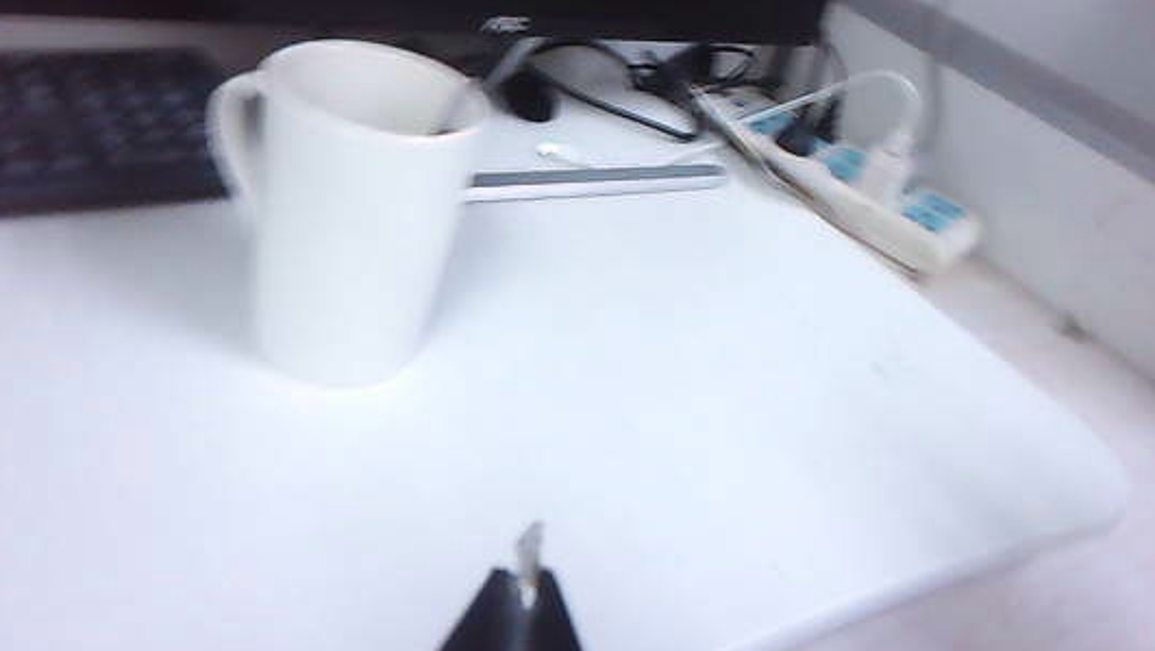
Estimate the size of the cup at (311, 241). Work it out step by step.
True size: about 13.8 cm
Opposite edges: (273, 368), (371, 43)
Apparent size = sqrt((371 - 273)^2 + (368 - 43)^2) = 339 px
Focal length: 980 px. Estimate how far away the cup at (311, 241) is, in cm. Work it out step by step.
Depth = focal length * true size / apparent size = 980 * 13.8 / 339 = 39.9 cm
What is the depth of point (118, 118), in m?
0.485
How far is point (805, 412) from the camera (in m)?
0.490
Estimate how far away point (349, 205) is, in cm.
36.0
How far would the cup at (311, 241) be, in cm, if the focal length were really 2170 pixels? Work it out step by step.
Depth = focal length * true size / apparent size = 2170 * 13.8 / 339 = 88.3 cm
